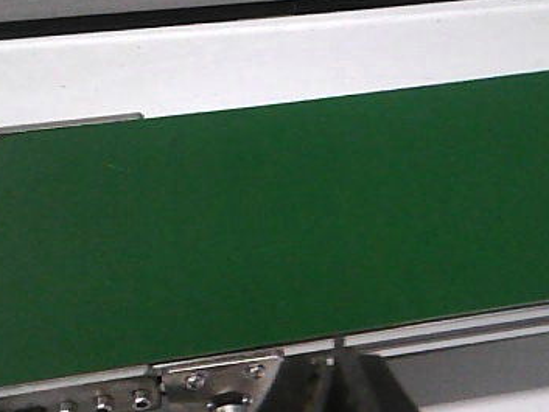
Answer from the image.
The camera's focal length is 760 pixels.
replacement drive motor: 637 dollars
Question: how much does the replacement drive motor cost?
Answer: 637 dollars

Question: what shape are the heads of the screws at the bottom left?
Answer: the screw heads are round.

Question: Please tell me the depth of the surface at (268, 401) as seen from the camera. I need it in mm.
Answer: ~101 mm

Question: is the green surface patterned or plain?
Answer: plain, no real pattern

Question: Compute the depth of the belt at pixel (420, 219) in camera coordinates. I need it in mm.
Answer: ~348 mm

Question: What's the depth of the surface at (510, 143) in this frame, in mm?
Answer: ~380 mm

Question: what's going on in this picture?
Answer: a close view of an empty green conveyor belt in a metal frame, with dark gripper fingers poking in at the bottom.

